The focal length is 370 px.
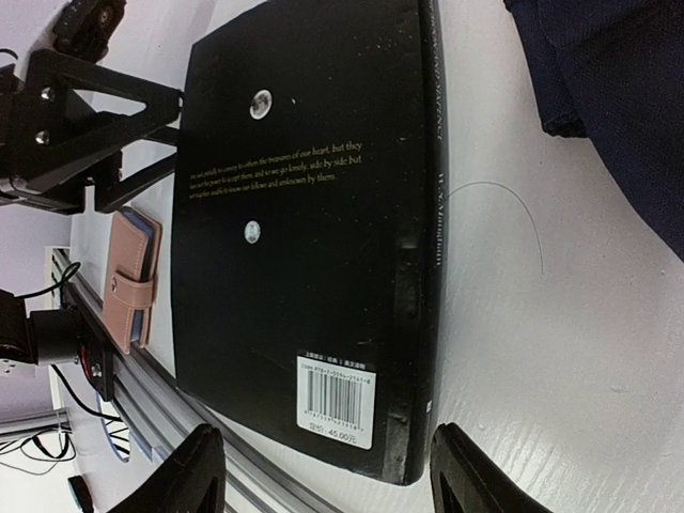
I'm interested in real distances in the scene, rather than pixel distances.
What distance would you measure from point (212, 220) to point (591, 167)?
164 millimetres

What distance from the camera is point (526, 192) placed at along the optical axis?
0.363 ft

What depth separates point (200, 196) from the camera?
0.182 m

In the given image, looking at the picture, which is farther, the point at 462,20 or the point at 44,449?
the point at 44,449

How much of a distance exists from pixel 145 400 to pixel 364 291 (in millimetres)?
235

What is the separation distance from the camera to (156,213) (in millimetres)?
259

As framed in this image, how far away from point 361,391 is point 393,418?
1.5 cm

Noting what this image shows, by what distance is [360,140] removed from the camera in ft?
0.415

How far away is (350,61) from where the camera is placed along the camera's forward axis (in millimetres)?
129

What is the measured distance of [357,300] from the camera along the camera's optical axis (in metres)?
0.128

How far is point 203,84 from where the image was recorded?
186mm

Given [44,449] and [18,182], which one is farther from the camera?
[44,449]

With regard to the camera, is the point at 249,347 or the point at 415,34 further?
the point at 249,347

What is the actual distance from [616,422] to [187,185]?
0.729 feet

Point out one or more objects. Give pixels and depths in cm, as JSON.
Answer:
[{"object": "book", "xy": [289, 257], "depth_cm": 14.5}]

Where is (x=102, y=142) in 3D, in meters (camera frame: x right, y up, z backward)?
(-0.100, 0.050, -0.132)

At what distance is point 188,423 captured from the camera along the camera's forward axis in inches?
8.54

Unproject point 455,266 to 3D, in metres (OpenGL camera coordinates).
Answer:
(0.043, -0.003, -0.126)
